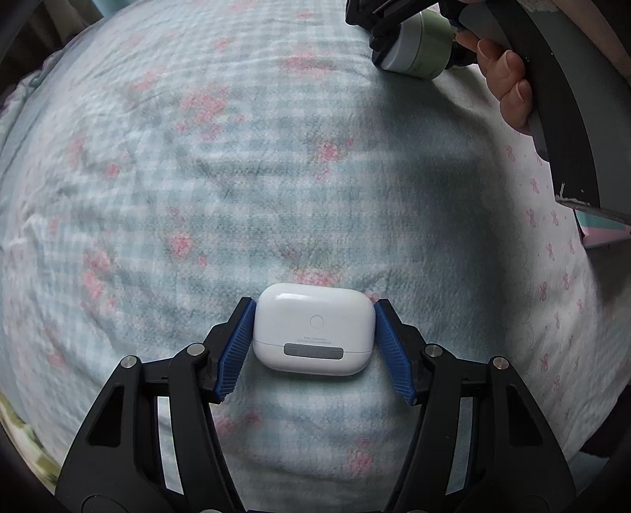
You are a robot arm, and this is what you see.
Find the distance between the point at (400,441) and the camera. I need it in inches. Approximately 4.0 inches.
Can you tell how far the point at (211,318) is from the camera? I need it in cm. Approximately 11.8 centimetres.
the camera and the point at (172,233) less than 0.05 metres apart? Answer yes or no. No.
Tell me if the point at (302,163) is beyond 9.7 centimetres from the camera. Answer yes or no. Yes.
